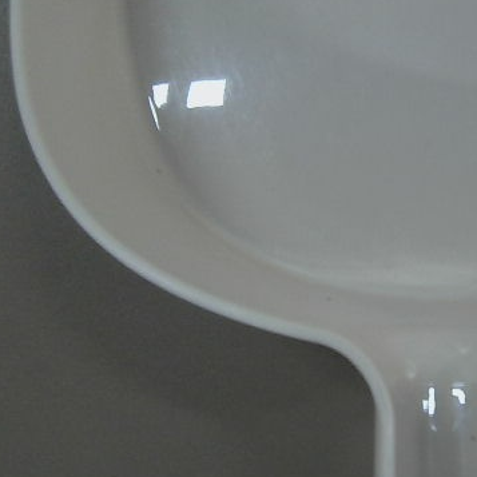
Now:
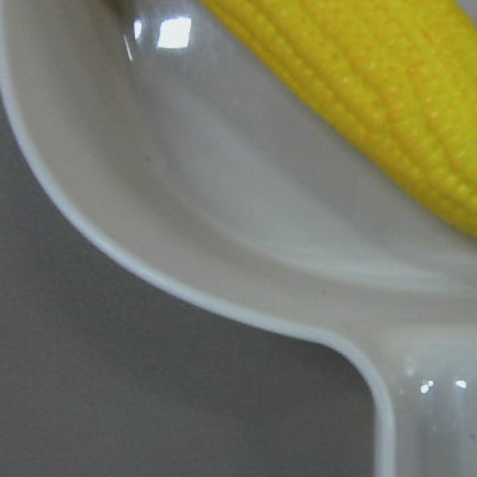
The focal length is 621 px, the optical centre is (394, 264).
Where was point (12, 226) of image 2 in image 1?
[18, 230]
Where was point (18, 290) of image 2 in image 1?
[24, 293]
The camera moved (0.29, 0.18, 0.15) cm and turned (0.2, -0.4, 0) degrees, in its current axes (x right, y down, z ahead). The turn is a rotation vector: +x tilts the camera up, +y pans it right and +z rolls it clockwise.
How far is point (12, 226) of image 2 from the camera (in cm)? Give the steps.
Match in image 1: (18, 230)
Lens distortion: small
With the camera's turn undone = (18, 230) rotated by (-0.2, 0.4, 0) degrees = (24, 232)
Disparity in x = 24 − 12 = 12 px
Pixels from centre = 24 − 394 = -370 px
Depth = (focal length × move right − pixels from centre × move ahead) ÷ disparity = (621 × 0.29 − (-370) × 0.15) ÷ 12 = (180.09 − (-55.5)) ÷ 12 = 235.59 ÷ 12 = 19.6 cm
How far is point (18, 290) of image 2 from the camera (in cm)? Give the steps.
Match in image 1: (24, 293)
Lens distortion: small
With the camera's turn undone = (24, 293) rotated by (-0.2, 0.4, 0) degrees = (30, 295)
Disparity in x = 30 − 18 = 12 px
Pixels from centre = 30 − 394 = -364 px
Depth = (focal length × move right − pixels from centre × move ahead) ÷ disparity = (621 × 0.29 − (-364) × 0.15) ÷ 12 = (180.09 − (-54.6)) ÷ 12 = 234.69 ÷ 12 = 19.6 cm
